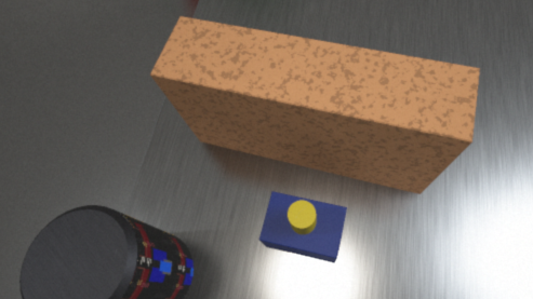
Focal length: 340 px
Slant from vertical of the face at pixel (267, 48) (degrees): 90
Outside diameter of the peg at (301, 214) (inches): 0.8
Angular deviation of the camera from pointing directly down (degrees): 25
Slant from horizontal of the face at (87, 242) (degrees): 0
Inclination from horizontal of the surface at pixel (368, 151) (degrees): 90
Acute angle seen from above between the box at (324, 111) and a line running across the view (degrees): 18
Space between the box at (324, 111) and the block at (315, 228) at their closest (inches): 1.6
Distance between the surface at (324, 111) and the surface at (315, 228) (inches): 3.8
